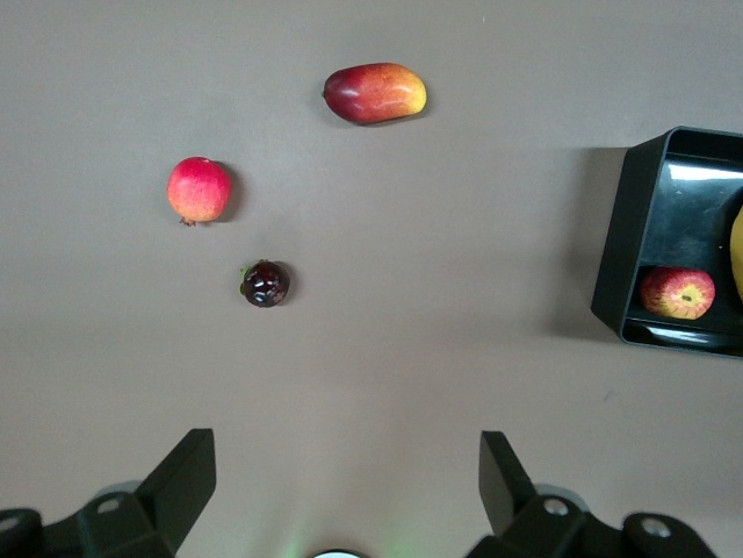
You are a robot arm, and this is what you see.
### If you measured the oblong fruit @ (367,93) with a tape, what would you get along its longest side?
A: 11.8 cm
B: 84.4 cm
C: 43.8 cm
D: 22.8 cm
A: 11.8 cm

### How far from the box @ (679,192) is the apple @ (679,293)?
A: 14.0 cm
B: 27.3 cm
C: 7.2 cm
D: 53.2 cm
A: 14.0 cm

